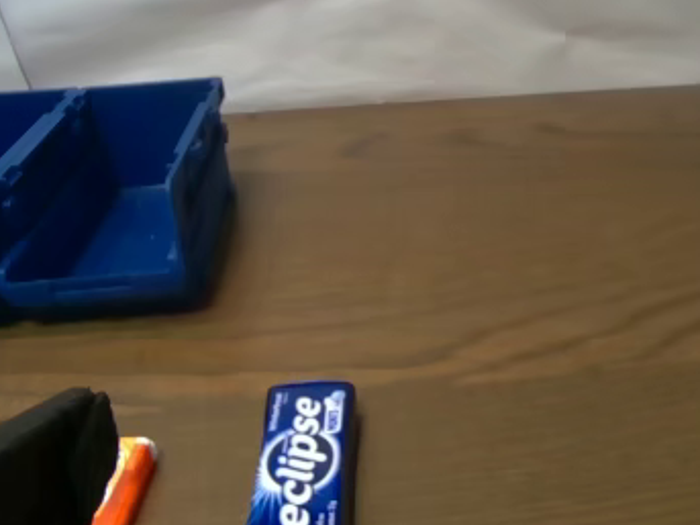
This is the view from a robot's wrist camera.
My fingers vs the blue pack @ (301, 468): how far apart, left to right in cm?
5.3 left
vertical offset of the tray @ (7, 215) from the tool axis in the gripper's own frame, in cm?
10.3 down
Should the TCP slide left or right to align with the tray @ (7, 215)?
left
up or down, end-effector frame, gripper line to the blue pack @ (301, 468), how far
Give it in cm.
14.7 down
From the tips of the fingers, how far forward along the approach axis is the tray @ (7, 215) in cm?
22.3
